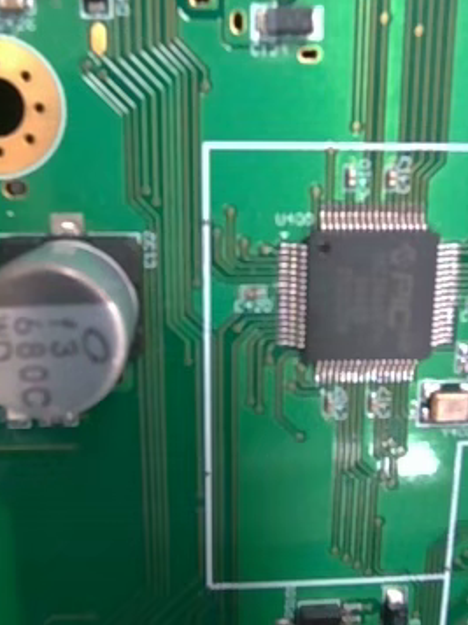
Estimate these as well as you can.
Q: Measure the straight-line distance from the board at column 200, row 280 to the spot at pixel column 363, row 422. Measure in cm. Digits only.
A: 1.7
